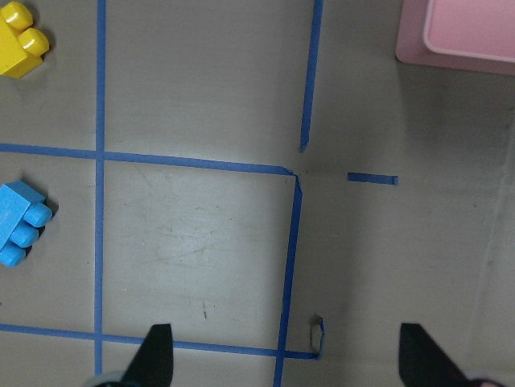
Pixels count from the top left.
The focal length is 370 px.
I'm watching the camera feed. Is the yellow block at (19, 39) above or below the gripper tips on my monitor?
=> above
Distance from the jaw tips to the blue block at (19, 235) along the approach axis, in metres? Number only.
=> 0.274
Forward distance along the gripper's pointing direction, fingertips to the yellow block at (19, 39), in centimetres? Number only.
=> 25.7
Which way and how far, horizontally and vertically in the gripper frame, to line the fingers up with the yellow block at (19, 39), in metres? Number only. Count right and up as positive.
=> (-0.270, 0.195)
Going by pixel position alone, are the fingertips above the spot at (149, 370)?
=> yes
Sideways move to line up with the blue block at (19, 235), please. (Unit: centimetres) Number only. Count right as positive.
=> -29.6
